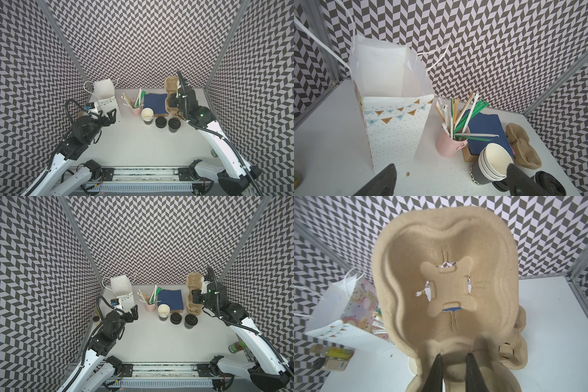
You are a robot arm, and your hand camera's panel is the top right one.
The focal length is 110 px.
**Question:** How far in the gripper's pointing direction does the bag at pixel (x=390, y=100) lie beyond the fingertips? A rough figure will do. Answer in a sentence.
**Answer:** In the pointing direction, the distance still to close between the jaws and the bag at pixel (x=390, y=100) is 9 cm.

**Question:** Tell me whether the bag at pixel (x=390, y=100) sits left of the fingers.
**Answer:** yep

